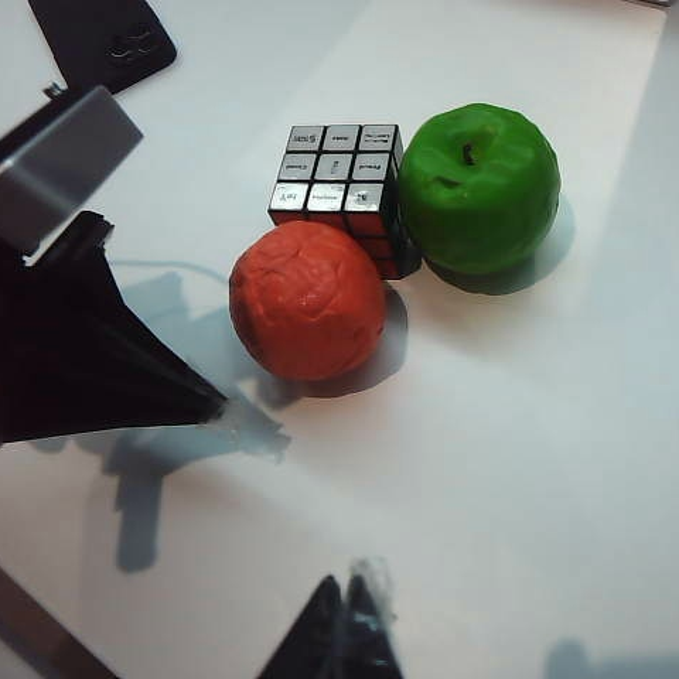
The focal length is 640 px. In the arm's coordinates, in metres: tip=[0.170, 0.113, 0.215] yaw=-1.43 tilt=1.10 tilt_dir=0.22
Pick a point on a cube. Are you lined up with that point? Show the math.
Cube: pixel (337, 180)
Where the gripper would land if it went straight down: (459, 677)
Error right in the image: about -0.049 m
Error up in the image: about 0.208 m
Image right, in the arm's axes = (cos(yaw), sin(yaw)) = (cos(-1.43), sin(-1.43)) = (0.140, -0.990)
Image up, in the arm's axes = (-sin(yaw), cos(yaw)) = (0.990, 0.140)
Move = error right * image right + error up * image up = -0.049 * (0.140, -0.990) + 0.208 * (0.990, 0.140) = (0.199, 0.078) m
New position = tip + move = (0.170, 0.113) + (0.199, 0.078) = (0.369, 0.191) m
Length of the move = sqrt(0.199^2 + 0.078^2) = 0.214 m
Lined up (within 0.02 m)? 0.214 >= 0.02, so no
